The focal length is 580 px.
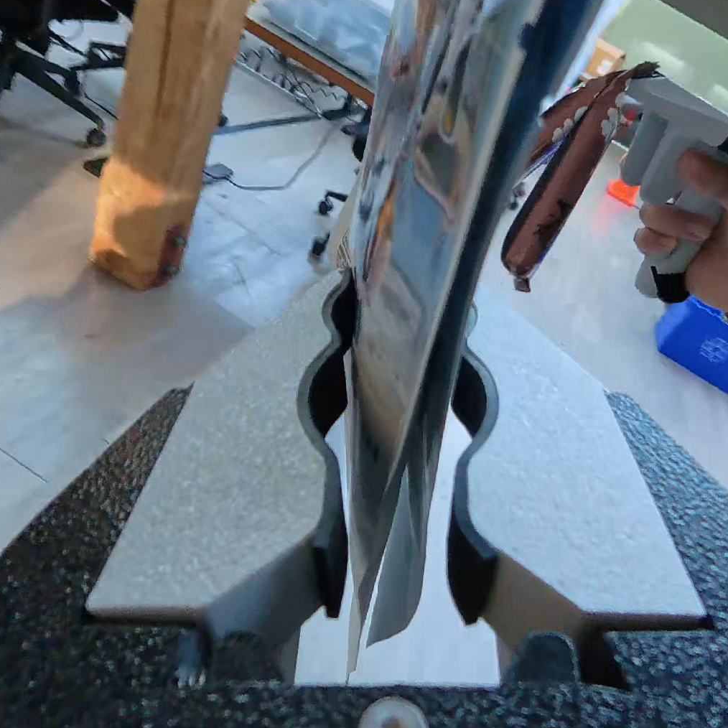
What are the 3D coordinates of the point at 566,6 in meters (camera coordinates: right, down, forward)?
(0.021, -0.037, 0.057)

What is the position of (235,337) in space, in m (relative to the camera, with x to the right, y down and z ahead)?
(-0.376, -0.086, 1.754)

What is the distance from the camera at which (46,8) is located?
5.769 feet

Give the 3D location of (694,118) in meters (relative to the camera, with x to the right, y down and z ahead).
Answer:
(0.173, -0.129, 0.285)

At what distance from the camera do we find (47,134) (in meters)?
2.155

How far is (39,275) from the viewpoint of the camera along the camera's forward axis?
162.0cm

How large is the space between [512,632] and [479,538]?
0.039ft

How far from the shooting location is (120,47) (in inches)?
104.88

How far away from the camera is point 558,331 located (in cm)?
274.7

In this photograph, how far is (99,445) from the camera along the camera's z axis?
1316 millimetres

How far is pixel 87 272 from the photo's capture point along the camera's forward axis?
1.706m

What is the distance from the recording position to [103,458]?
8.6 cm

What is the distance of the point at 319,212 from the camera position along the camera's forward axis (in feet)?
8.524
